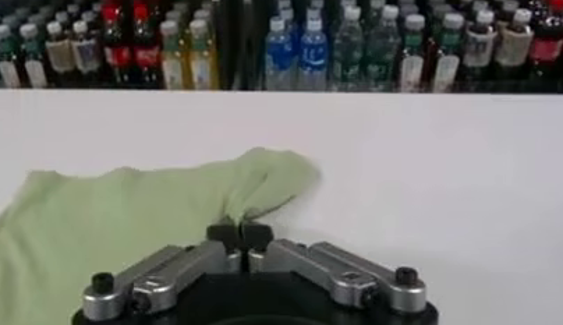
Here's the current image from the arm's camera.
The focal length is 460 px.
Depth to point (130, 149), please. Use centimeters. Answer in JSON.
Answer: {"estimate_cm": 28.0}
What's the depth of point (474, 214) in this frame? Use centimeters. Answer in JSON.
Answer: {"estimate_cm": 24.3}
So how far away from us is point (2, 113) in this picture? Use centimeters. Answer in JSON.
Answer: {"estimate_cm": 30.8}
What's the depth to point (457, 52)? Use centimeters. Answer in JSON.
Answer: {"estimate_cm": 104.1}
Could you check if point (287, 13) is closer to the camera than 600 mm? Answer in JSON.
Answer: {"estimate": false}
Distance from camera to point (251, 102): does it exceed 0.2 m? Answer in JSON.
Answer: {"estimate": true}
